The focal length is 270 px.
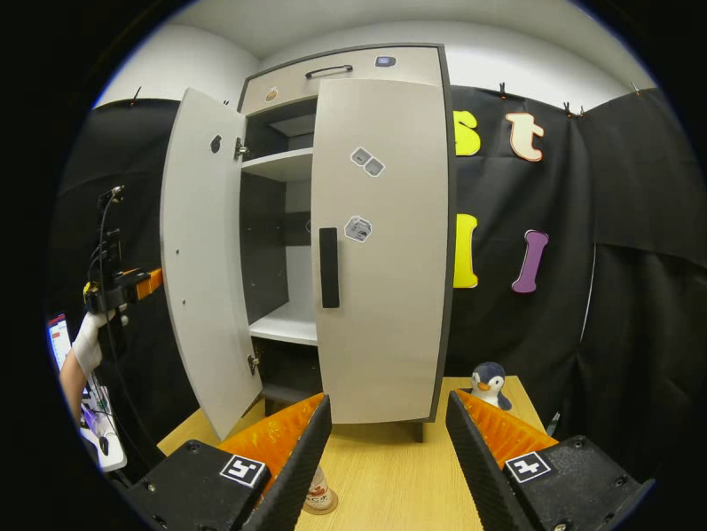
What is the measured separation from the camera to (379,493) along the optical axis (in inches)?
13.96

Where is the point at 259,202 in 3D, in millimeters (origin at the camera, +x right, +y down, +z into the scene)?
(-250, -195, 662)

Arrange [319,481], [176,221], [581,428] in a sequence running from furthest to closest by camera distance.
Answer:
[581,428] → [176,221] → [319,481]

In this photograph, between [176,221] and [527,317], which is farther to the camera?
[527,317]

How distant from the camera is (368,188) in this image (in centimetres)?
43.2

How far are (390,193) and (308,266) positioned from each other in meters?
0.446

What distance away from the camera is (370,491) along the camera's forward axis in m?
0.362

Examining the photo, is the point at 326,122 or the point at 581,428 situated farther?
the point at 581,428

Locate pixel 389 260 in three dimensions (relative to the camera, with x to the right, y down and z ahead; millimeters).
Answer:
(60, -10, 448)

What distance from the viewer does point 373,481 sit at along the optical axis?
0.394 meters

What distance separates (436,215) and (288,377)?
633 mm

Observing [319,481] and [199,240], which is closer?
[319,481]

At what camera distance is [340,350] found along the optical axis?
478 mm

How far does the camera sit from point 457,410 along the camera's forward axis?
110 millimetres

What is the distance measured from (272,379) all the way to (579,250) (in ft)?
4.140

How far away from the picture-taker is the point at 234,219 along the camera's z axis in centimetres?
57.7

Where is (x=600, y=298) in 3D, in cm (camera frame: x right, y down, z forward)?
(102.2, 9.9, 73.1)

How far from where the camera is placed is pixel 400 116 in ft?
1.339

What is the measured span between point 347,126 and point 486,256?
74.2 centimetres

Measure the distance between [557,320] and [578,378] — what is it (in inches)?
14.78

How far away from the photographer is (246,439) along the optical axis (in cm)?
8.3

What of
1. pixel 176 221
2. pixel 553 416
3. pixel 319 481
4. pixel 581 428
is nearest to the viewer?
pixel 319 481

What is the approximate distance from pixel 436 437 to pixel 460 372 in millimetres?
527
